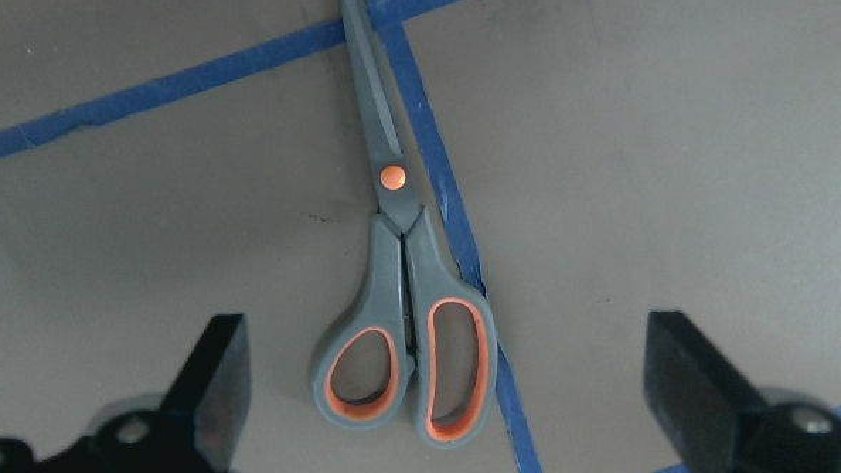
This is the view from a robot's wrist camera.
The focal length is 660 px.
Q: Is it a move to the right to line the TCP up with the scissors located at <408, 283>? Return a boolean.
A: false
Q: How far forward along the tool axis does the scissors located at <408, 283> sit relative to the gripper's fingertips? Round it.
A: 12 centimetres
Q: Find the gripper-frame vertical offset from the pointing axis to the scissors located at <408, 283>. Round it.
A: 4 centimetres down
